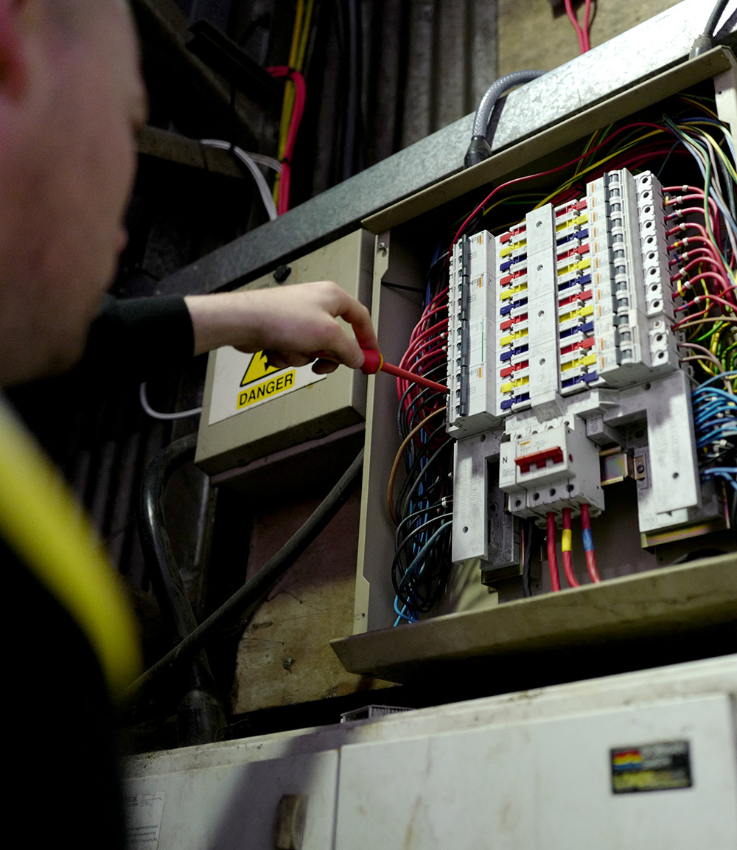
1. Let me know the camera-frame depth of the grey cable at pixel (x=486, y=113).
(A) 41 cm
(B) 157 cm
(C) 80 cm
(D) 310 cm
(B)
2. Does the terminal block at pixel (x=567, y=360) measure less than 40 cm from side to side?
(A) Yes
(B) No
(A)
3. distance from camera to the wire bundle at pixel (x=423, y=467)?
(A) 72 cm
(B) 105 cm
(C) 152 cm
(C)
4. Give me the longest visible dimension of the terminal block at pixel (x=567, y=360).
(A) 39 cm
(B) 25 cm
(A)
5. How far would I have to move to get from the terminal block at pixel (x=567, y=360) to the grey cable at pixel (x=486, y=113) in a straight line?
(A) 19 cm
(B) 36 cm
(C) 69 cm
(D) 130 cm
(B)
